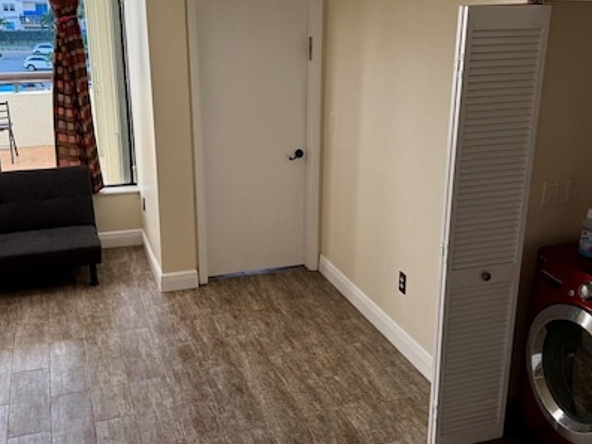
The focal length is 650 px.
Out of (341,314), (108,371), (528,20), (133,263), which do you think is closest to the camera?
(528,20)

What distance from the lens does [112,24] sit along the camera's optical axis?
4.84 meters

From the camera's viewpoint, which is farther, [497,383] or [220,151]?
[220,151]

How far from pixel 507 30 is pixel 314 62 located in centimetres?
207

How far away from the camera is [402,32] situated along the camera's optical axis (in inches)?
133

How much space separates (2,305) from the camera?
13.8 feet

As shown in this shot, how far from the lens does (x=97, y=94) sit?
4975 millimetres

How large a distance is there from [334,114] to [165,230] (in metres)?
1.37

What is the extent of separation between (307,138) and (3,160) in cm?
237

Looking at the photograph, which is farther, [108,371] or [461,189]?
[108,371]

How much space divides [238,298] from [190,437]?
144 centimetres

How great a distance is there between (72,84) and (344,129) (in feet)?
6.79

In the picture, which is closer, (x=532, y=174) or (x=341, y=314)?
(x=532, y=174)

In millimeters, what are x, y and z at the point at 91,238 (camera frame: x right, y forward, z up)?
(-1413, 4443, -113)

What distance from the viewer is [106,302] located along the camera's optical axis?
4264mm

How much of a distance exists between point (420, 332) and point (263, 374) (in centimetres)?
87

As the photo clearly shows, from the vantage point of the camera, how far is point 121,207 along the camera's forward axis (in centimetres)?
512

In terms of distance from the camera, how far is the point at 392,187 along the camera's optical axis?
12.0 ft

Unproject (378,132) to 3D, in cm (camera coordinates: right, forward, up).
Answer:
(48, 373, 52)

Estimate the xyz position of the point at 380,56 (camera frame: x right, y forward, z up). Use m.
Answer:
(0.47, 3.62, 0.93)

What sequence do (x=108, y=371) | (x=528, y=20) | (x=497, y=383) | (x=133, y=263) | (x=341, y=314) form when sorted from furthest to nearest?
(x=133, y=263) → (x=341, y=314) → (x=108, y=371) → (x=497, y=383) → (x=528, y=20)

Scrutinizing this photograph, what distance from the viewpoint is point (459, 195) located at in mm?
2519

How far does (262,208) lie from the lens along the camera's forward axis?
15.0ft
